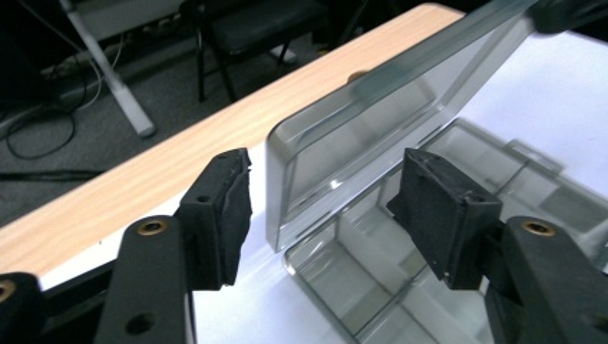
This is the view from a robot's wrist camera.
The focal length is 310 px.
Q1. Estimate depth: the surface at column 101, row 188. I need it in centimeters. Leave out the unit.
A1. 32.4

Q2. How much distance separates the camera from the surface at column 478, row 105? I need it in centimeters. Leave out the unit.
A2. 34.0

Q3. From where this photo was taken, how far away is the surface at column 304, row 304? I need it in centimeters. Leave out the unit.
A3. 22.2

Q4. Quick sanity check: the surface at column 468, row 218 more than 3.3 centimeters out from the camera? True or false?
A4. True

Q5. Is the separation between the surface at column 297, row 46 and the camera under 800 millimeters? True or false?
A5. False

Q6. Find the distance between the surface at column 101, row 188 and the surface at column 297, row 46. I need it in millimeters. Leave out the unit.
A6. 1498

